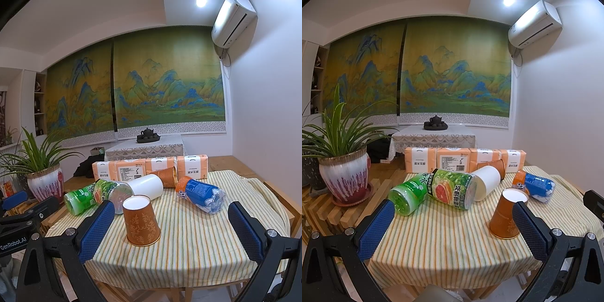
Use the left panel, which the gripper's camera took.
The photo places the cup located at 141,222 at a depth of 23.2 cm.
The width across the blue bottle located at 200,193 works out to 5.8 cm.
